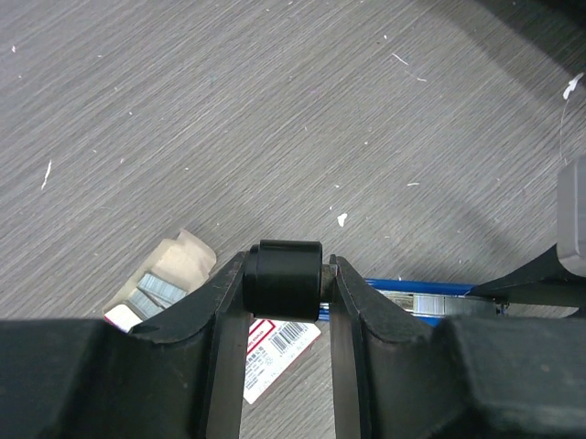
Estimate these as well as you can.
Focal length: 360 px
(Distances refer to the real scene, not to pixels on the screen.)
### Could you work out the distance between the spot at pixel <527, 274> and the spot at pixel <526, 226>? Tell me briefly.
Straight line: 9.6 centimetres.

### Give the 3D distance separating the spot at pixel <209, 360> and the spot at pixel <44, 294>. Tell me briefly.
About 26.1 centimetres, straight-line.

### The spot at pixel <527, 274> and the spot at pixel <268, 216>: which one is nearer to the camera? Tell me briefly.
The spot at pixel <527, 274> is closer.

